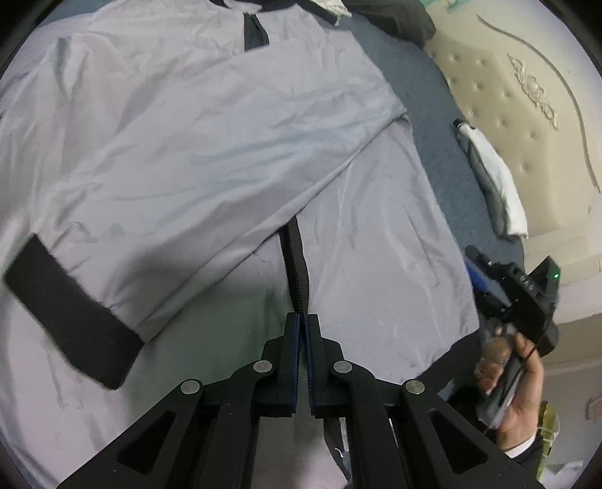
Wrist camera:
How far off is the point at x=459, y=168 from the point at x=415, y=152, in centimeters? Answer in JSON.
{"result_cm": 24.7}
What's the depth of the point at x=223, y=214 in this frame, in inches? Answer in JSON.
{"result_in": 5.0}
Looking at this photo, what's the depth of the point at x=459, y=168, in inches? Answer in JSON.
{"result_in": 16.8}
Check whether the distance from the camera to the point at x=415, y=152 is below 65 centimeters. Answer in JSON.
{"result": true}
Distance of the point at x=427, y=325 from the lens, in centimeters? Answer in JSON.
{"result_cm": 19.0}
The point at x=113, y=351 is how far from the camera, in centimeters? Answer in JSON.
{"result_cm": 7.5}
